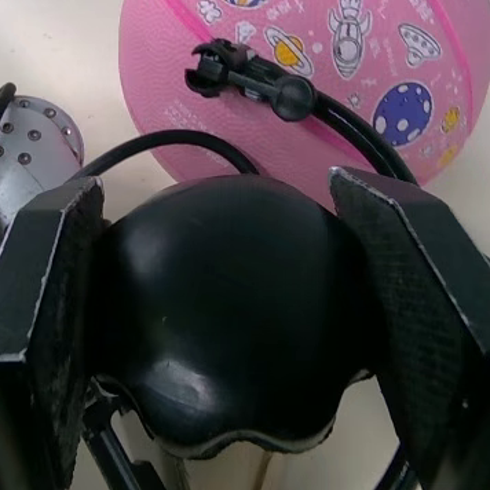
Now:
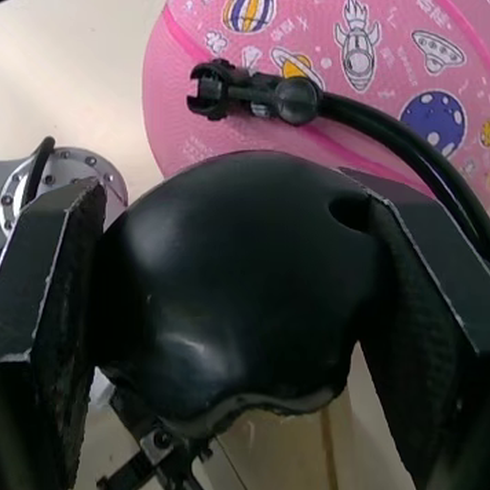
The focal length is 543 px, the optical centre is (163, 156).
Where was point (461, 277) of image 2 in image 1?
on the gripper
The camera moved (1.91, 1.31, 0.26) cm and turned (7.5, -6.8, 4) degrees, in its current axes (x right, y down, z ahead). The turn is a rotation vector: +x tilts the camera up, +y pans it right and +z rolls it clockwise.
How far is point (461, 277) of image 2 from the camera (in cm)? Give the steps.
Match in image 1: it moves with the camera, so can't triangulate
Depth ≈ 6.2 cm
